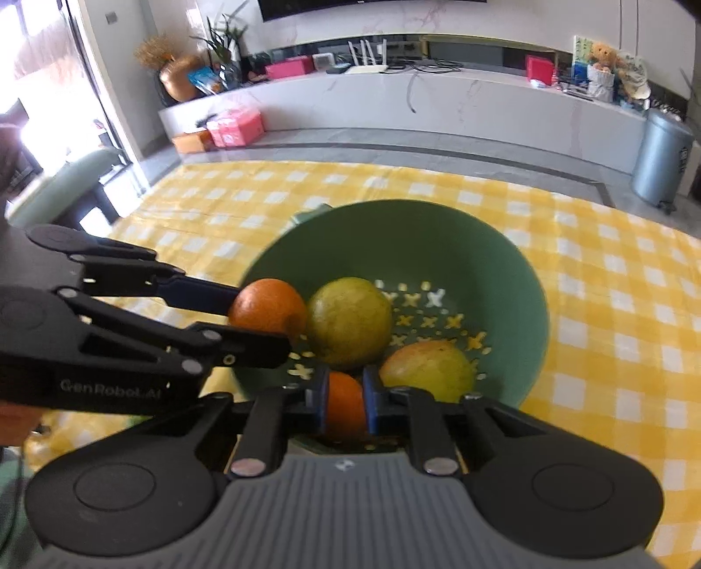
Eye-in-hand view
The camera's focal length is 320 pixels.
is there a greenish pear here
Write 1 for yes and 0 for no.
1

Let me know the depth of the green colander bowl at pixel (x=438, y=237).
250 millimetres.

